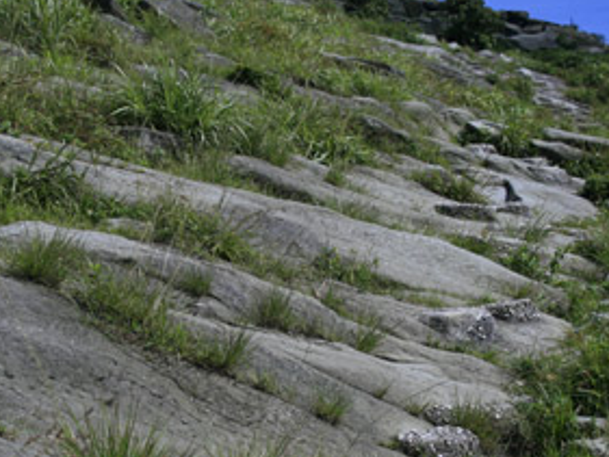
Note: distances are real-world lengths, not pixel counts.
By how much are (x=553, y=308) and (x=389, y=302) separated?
2147mm

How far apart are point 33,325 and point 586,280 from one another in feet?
23.1

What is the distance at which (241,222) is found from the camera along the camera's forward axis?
23.0 feet

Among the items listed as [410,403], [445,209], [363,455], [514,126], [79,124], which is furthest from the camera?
[514,126]

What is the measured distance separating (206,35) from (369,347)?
11.1 meters

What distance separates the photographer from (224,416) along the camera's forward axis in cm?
468

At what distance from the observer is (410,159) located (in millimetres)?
13871

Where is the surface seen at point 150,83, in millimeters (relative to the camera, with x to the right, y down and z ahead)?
(-1776, -1670, 10535)

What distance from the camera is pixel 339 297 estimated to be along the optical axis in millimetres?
7268

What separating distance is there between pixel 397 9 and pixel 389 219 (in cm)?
2621

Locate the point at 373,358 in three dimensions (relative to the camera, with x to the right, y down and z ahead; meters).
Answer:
(0.46, 0.88, 6.24)

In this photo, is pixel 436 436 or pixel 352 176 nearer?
pixel 436 436

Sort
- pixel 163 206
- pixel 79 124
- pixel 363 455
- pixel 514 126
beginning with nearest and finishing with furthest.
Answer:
pixel 363 455 → pixel 163 206 → pixel 79 124 → pixel 514 126

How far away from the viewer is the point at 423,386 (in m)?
5.95

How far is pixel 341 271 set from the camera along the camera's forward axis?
307 inches

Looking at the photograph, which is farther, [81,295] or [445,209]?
[445,209]

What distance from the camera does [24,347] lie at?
177 inches

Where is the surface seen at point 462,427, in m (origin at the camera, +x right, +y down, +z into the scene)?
(0.95, 1.20, 5.57)

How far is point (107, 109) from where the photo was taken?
9976mm

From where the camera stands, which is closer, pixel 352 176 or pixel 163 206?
pixel 163 206

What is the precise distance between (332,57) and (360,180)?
23.5 ft

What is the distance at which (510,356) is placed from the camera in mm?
7183

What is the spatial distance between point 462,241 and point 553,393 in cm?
401
